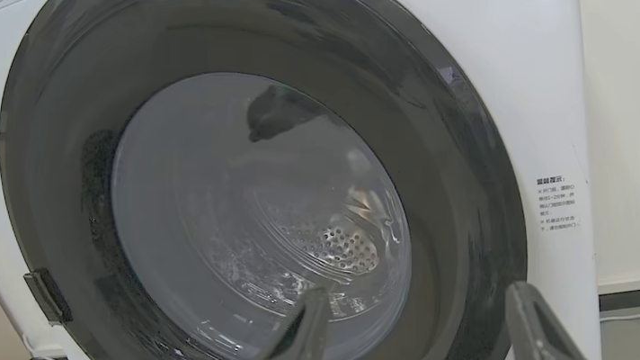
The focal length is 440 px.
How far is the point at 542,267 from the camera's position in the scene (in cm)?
30.6

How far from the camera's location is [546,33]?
10.64 inches

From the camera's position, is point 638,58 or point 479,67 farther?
point 638,58

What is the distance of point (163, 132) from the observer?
1.386ft

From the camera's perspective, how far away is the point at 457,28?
11.33 inches

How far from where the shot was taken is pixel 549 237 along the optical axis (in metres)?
0.299

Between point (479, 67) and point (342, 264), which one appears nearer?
point (479, 67)

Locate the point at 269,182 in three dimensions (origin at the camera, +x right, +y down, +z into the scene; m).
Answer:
(-0.045, 0.003, 0.437)

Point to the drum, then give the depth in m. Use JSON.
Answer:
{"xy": [342, 245], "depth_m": 0.431}

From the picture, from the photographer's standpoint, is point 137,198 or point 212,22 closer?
point 212,22

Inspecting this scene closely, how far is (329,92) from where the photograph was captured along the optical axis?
1.061 ft

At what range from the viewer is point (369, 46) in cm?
29.7

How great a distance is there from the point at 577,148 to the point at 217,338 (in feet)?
1.312

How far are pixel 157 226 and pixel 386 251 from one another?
0.237 meters

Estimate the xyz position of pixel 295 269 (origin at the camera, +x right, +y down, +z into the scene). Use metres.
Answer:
(-0.023, 0.092, 0.458)

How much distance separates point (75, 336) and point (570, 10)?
21.03 inches

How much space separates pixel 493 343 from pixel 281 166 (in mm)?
245

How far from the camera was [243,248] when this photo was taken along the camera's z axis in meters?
0.470
